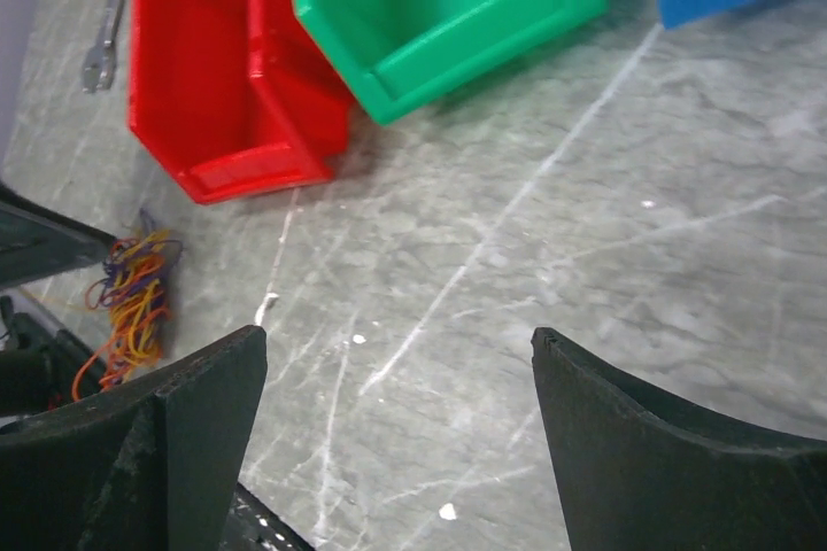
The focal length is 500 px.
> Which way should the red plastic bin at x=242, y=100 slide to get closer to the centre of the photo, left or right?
right
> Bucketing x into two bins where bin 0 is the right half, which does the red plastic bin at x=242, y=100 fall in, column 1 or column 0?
column 1
